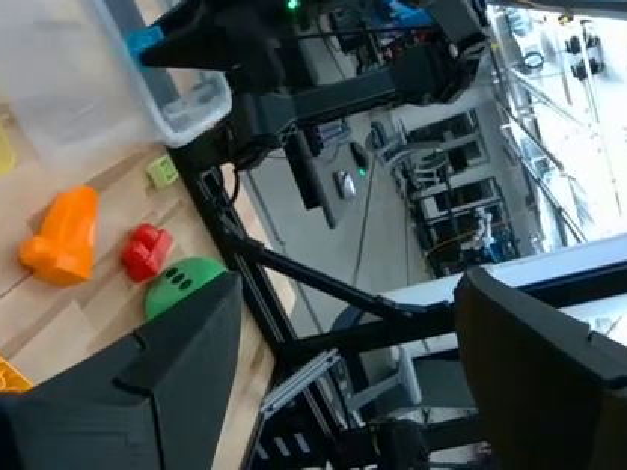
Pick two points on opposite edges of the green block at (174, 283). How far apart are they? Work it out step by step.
Physical size: about 8.5 cm
Endpoints: (145, 303), (210, 259)
Size in pixels = sqrt((210 - 145)^2 + (303 - 259)^2) = 78 px
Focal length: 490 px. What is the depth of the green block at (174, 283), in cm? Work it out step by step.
Distance from the camera = focal length * physical size / size in pixels = 490 * 8.5 / 78 = 53.4 cm
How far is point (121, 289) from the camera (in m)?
0.522
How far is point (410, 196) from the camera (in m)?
5.340
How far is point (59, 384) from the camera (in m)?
0.060
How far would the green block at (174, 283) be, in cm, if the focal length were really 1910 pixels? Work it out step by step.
Distance from the camera = focal length * physical size / size in pixels = 1910 * 8.5 / 78 = 208.1 cm
